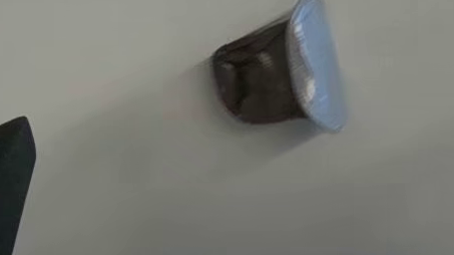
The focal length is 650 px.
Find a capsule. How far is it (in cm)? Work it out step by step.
Pixel: (277, 68)
Endpoints: (212, 80), (337, 57)
Size in the image = √((337 − 212)² + (80 − 57)²) = 127 px
Real size ≈ 3.3 cm
Distance from the camera = focal length × real size / size in the image = 650 × 3.3 / 127 = 16.9 cm
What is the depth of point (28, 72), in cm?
17.5
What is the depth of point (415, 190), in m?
0.184
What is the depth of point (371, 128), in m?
0.181
